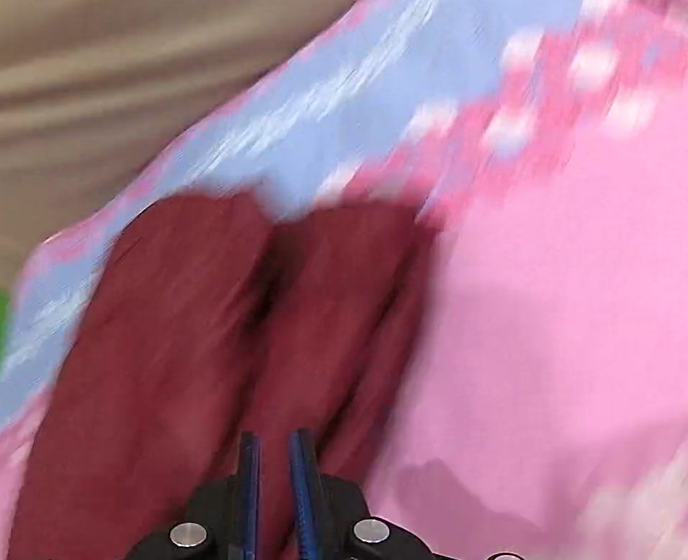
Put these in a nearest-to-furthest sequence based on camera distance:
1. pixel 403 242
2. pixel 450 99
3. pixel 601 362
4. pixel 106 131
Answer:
pixel 601 362 < pixel 403 242 < pixel 450 99 < pixel 106 131

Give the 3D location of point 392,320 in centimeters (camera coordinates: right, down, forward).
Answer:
(2.4, 2.0, 21.7)

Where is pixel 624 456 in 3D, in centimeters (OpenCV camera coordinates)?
(11.1, 6.1, 13.7)

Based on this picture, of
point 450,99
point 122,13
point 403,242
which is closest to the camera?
point 403,242

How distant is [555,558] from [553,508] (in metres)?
0.019

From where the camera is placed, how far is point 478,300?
22.4 cm

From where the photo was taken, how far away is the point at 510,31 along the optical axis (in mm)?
298

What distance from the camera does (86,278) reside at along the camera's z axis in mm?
622

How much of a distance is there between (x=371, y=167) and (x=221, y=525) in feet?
0.993

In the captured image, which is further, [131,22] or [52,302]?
[52,302]

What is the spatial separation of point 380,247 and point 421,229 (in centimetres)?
4.0

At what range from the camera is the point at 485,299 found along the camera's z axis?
222mm

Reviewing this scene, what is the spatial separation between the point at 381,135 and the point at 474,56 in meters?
0.105

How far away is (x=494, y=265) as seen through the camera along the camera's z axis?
23.1cm

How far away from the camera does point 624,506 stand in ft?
0.410

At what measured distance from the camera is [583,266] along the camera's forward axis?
19.8cm

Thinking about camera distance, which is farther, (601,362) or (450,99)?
(450,99)

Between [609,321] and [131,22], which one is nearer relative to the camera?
[609,321]

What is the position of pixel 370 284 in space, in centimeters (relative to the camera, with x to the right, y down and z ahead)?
(1.3, 0.2, 22.2)

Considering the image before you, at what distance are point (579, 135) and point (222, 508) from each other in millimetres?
273

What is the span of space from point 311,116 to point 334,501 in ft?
1.303

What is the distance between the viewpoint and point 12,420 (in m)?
0.587

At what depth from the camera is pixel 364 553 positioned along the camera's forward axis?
0.067 meters
